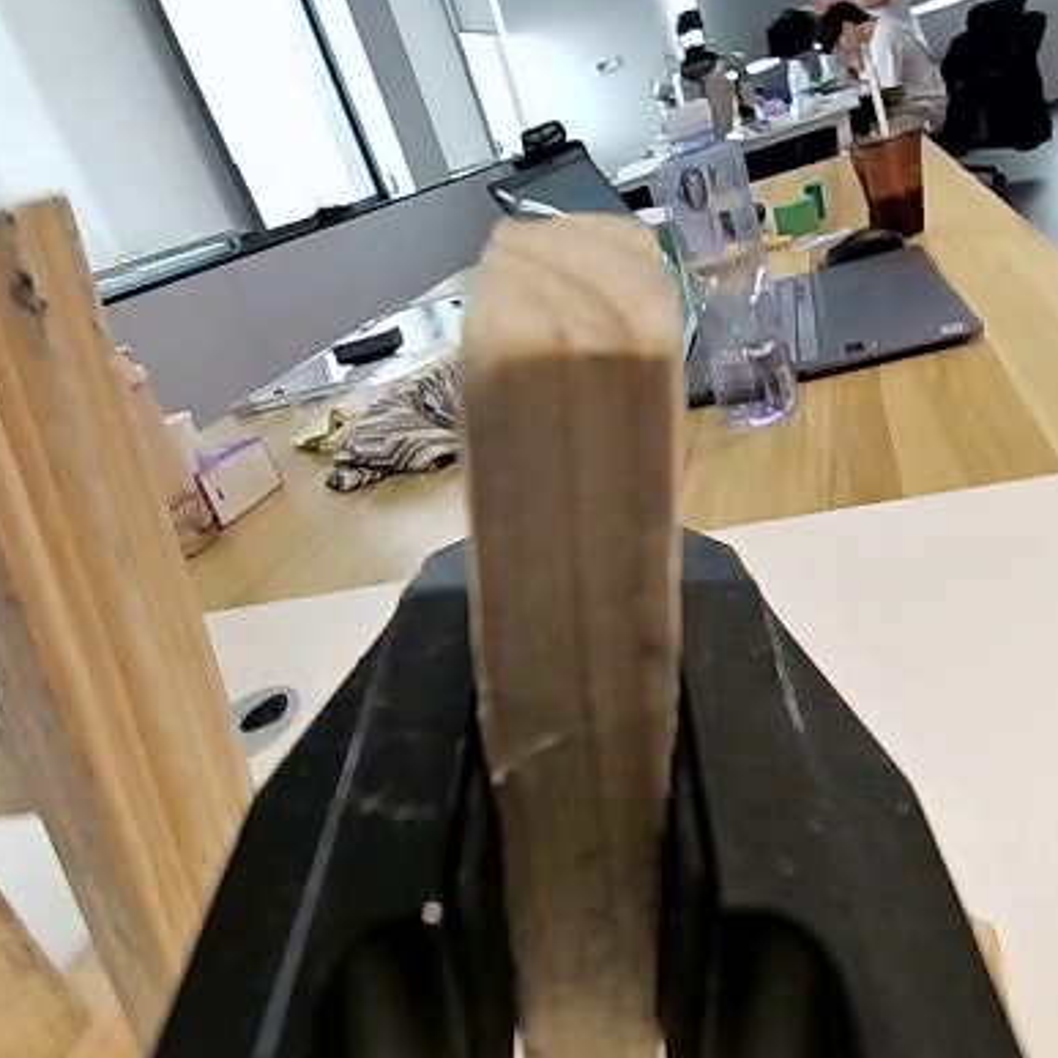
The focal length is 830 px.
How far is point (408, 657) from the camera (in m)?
0.068
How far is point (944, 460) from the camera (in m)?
0.487
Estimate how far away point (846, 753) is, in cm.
6.0
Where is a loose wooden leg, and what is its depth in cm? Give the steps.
Location: (572, 660)
Edges: (477, 682), (679, 682)
Size in pixels = 679 - 477 = 202 px
Real size ~ 1.4 cm
Distance = focal length * real size / size in pixels = 830 * 1.4 / 202 = 5.8 cm
